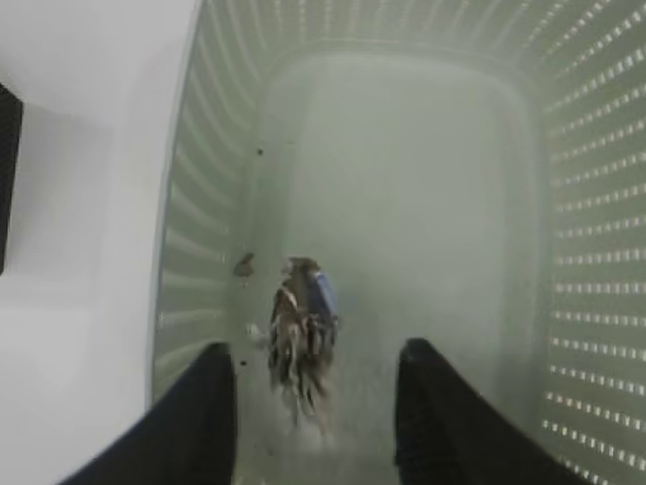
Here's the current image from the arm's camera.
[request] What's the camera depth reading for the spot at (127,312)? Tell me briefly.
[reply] Roughly 24.7 cm.
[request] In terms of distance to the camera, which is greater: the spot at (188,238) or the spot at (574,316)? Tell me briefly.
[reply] I think the spot at (574,316).
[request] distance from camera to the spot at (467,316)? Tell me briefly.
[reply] Estimated at 25.6 cm.
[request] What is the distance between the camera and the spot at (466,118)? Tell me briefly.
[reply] Depth: 26.5 cm.
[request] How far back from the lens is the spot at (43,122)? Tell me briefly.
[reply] It's 25.2 cm away.
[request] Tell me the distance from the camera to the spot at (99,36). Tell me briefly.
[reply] Maybe 25.8 cm.
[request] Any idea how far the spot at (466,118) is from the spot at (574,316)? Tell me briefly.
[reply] About 9.2 cm.
